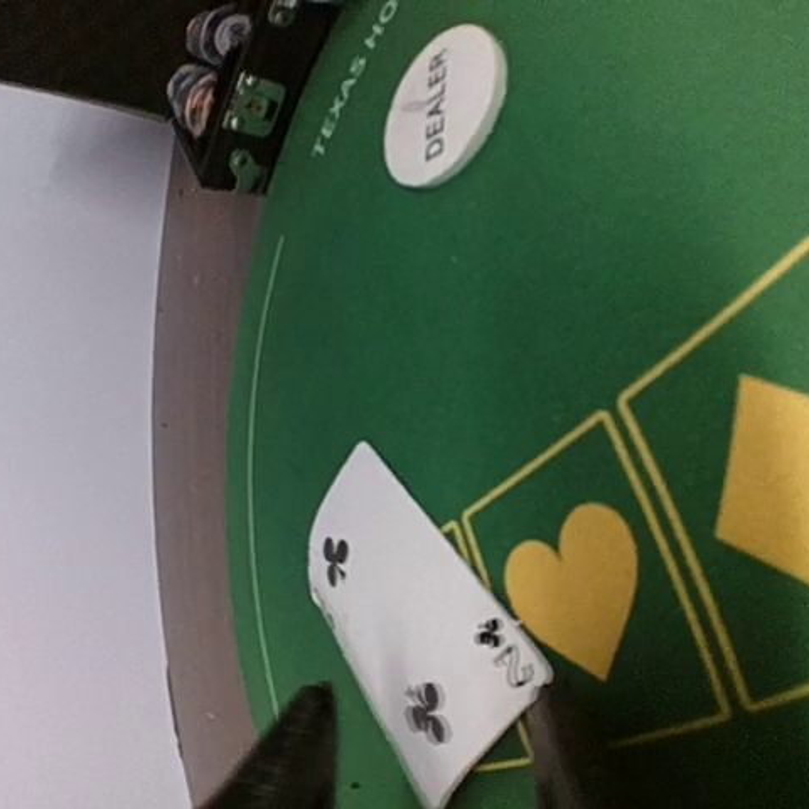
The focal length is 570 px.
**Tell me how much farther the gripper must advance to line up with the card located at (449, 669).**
22 millimetres

